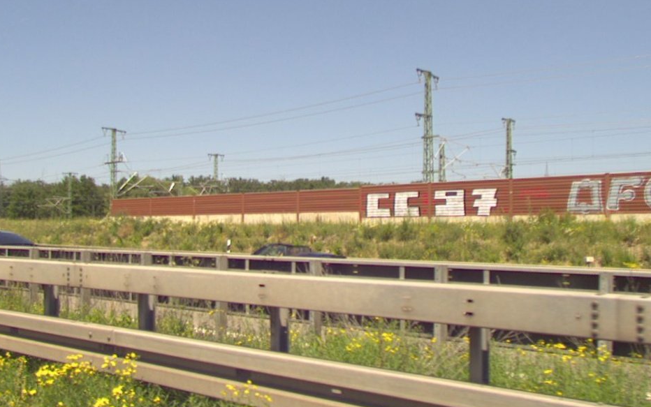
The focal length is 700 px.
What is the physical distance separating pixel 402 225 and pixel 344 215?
665 centimetres

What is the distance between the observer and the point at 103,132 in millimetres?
76483

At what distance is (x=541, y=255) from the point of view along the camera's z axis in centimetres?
3356

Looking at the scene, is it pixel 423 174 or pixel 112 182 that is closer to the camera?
pixel 423 174

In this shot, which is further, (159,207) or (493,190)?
(159,207)

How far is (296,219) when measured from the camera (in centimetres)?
4782

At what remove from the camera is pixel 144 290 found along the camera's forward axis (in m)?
18.7

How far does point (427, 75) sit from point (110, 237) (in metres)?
26.3

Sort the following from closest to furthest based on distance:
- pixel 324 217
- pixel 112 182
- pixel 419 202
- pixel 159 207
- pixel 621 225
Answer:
pixel 621 225 → pixel 419 202 → pixel 324 217 → pixel 159 207 → pixel 112 182

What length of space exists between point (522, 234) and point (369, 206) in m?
11.2

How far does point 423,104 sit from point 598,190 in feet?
62.7

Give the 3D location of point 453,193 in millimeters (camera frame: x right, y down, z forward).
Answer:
(7387, -598, 41222)

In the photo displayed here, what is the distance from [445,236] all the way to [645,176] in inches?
396

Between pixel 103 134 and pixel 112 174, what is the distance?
4401 millimetres

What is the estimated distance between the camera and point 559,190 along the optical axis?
37.7 meters

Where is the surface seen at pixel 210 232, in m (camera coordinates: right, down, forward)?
(-8.28, 2.02, 49.45)

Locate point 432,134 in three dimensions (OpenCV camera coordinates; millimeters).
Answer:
(7904, -5012, 53116)

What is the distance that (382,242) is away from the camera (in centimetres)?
4085

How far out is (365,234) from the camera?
41573 mm

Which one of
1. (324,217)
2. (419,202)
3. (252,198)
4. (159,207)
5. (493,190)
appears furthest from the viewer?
(159,207)

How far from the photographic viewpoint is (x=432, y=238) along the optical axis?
127ft

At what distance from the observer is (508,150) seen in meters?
74.8

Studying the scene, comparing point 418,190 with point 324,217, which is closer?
point 418,190
